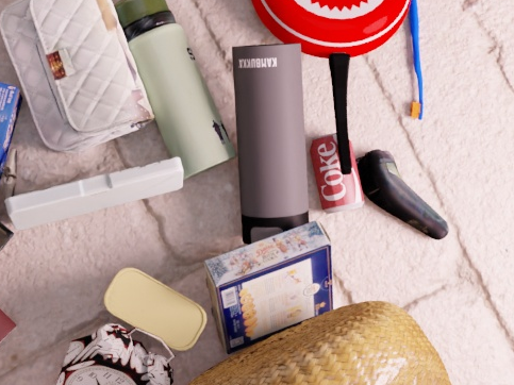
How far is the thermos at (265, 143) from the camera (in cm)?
117.0
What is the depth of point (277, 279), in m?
1.129
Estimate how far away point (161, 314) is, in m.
1.113
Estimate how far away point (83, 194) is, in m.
1.103
